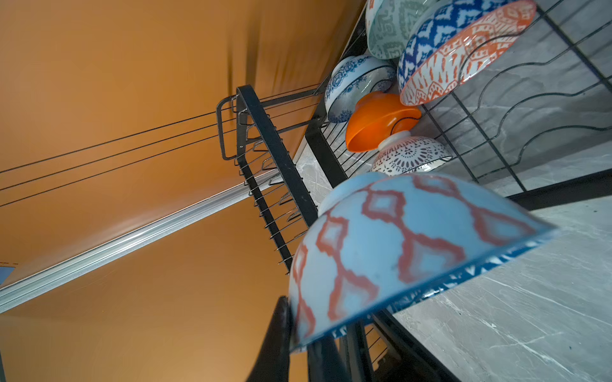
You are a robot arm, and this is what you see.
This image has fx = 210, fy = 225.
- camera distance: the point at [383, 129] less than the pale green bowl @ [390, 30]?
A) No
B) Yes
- A) No
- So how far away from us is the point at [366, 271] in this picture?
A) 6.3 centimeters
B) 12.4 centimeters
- A) 6.3 centimeters
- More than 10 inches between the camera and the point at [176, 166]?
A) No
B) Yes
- B) Yes
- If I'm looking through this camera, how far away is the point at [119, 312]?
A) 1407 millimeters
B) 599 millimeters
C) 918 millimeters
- B) 599 millimeters
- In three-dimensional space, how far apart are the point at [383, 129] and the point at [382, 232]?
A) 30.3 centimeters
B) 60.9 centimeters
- A) 30.3 centimeters
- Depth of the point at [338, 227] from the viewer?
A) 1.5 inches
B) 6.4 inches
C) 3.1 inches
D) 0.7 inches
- C) 3.1 inches
